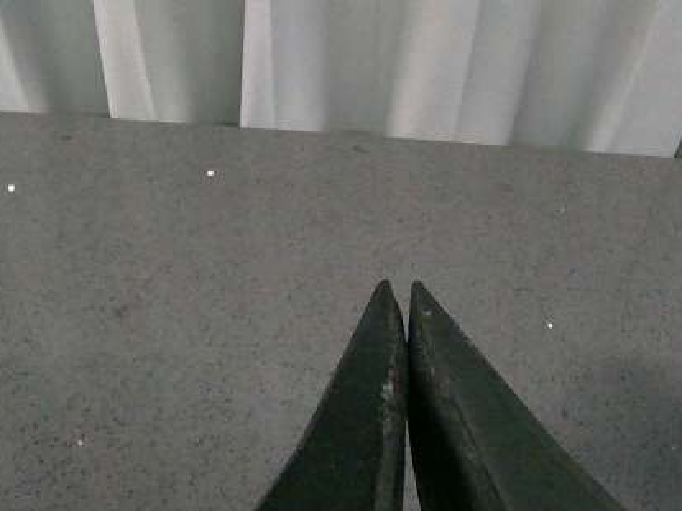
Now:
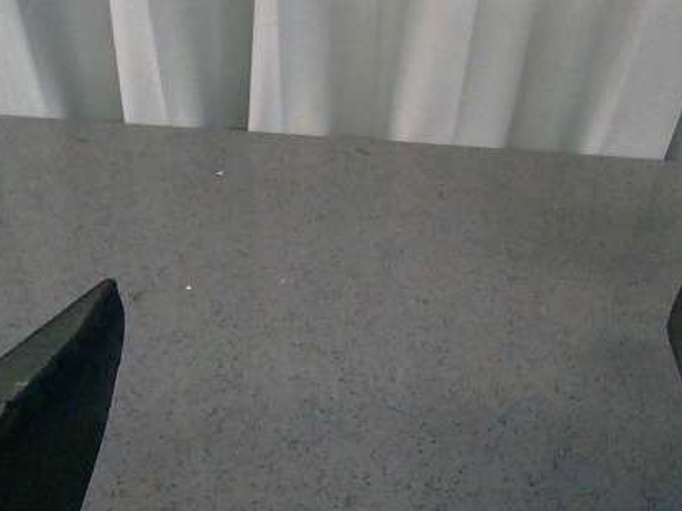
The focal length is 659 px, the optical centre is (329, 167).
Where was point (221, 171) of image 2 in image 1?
[210, 172]
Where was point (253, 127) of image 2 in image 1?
[245, 123]
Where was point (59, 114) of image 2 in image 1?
[41, 109]
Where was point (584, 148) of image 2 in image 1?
[591, 146]
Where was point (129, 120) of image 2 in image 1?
[114, 116]
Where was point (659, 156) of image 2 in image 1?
[669, 154]
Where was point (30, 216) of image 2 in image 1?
[9, 221]
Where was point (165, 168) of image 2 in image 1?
[152, 168]
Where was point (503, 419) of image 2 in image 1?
hidden
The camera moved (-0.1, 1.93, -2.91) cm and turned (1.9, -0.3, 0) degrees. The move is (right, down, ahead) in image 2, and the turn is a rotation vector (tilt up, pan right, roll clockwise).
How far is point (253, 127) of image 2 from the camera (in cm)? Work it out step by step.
Same point in image 1: (245, 123)
Lens distortion: small
Without the rotation = (245, 123) rotated by (-1.9, 0.3, 0) degrees = (249, 145)
Shift in y = 145 − 127 = 18 px
Pixels from centre = 145 − 167 = -22 px
Depth = (focal length × move down − pixels from centre × move ahead) ÷ shift = (659 × 1.93 − (-22) × (-2.91)) ÷ 18 = (1271.87 − 64.02) ÷ 18 = 1207.85 ÷ 18 = 67.1 cm
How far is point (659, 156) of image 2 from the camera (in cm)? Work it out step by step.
Same point in image 1: (669, 154)
Lens distortion: small
Without the rotation = (669, 154) rotated by (-1.9, 0.3, 0) degrees = (673, 176)
Shift in y = 176 − 156 = 20 px
Pixels from centre = 176 − 167 = 9 px
Depth = (focal length × move down − pixels from centre × move ahead) ÷ shift = (659 × 1.93 − 9 × (-2.91)) ÷ 20 = (1271.87 − (-26.19)) ÷ 20 = 1298.06 ÷ 20 = 64.9 cm
